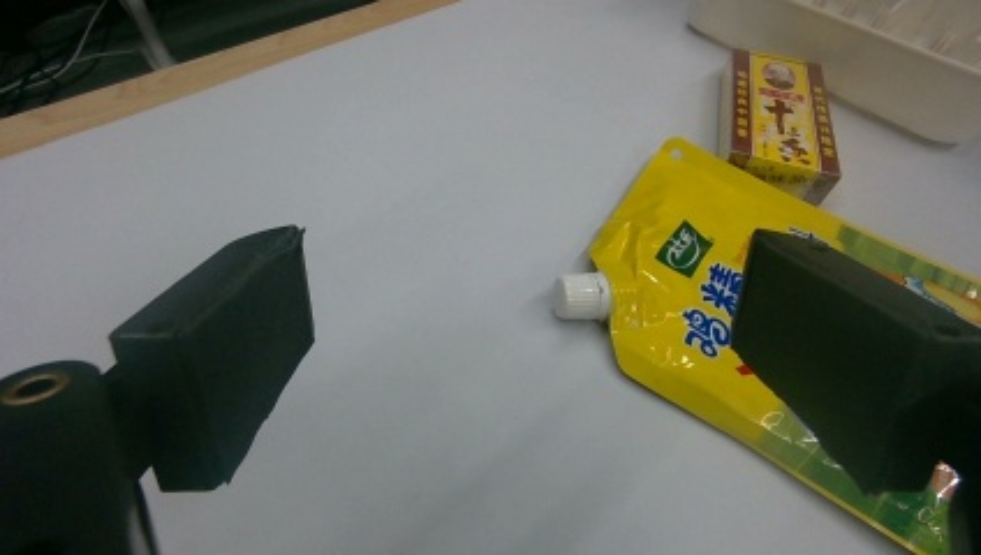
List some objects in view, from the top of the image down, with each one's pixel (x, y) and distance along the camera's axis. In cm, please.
- white plastic tray: [915, 65]; 30.4 cm
- small yellow brown box: [776, 126]; 29.4 cm
- yellow pouch: [672, 255]; 24.1 cm

